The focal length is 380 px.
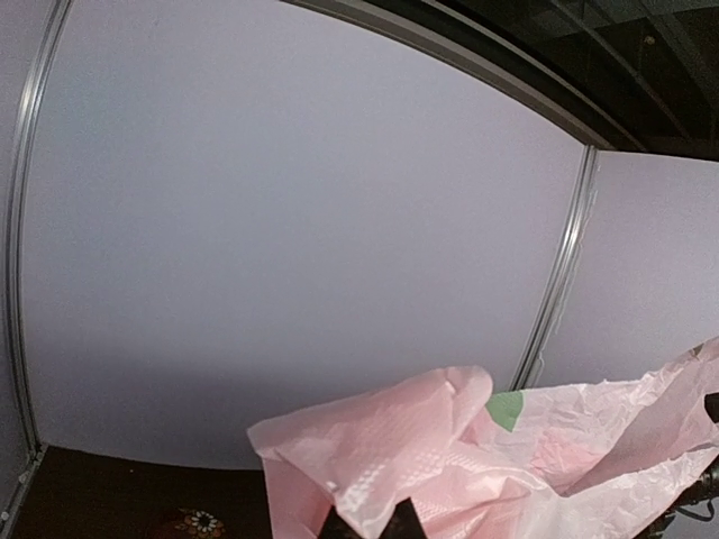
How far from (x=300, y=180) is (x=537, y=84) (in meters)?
2.98

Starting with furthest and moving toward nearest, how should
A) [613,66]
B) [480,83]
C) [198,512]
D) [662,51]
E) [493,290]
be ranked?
[613,66], [662,51], [493,290], [480,83], [198,512]

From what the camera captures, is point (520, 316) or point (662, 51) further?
point (662, 51)

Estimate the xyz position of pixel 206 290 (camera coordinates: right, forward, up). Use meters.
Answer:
(-0.289, 0.627, -0.017)

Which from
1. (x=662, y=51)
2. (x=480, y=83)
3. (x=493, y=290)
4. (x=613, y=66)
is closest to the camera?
(x=480, y=83)

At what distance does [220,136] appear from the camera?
56.7 cm

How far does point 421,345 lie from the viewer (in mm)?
827

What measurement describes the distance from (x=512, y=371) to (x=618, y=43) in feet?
8.80

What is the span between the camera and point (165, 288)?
598 mm

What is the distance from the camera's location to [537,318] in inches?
37.42

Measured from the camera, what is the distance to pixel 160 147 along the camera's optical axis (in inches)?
21.05

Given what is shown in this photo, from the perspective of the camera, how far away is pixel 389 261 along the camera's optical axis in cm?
74.2

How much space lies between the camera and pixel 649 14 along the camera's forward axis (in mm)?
1497

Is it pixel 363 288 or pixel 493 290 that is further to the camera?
pixel 493 290

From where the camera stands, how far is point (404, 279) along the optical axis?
0.77m

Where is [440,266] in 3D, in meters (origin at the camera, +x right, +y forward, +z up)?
(0.151, 0.790, 0.030)

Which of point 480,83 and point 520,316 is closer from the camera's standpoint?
point 480,83

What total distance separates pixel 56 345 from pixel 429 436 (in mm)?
759

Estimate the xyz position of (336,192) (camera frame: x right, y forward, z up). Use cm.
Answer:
(-5.9, 66.7, 15.9)

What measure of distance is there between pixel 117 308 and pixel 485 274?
0.77 meters

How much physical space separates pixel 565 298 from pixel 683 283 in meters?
0.34

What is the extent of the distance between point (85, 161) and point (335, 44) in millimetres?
480

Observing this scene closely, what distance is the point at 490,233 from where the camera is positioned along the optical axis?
0.82m
